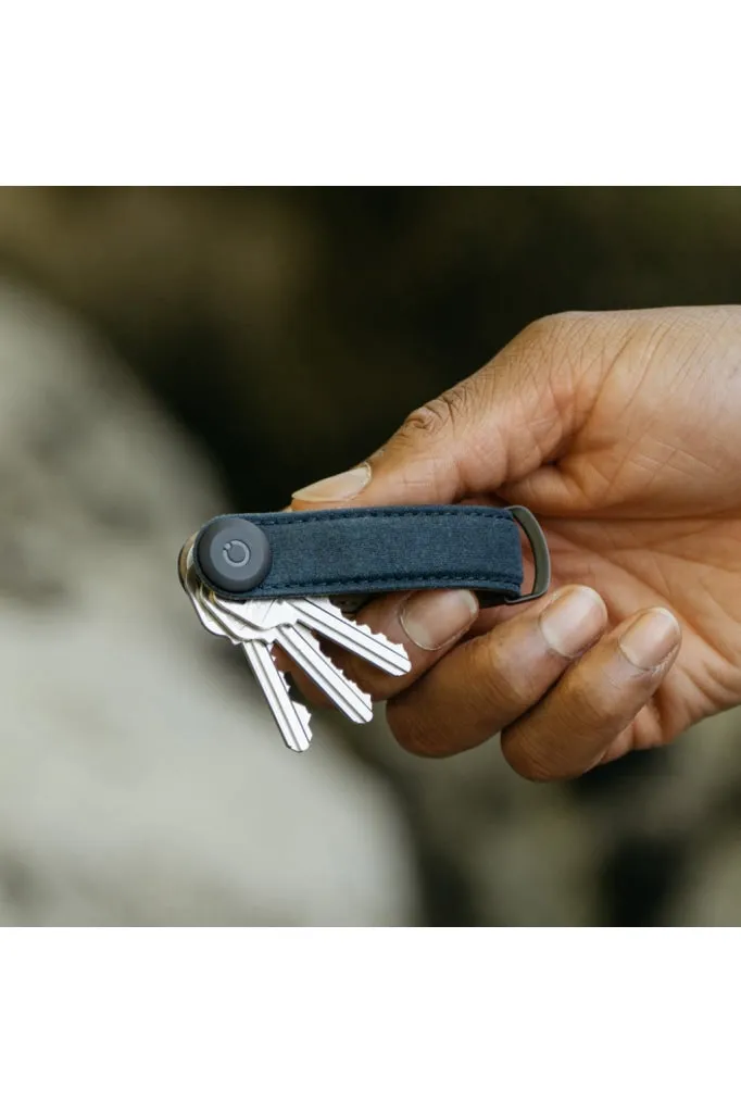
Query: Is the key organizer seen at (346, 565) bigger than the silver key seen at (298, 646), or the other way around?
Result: The key organizer.
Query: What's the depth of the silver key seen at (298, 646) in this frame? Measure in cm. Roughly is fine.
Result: 45cm.
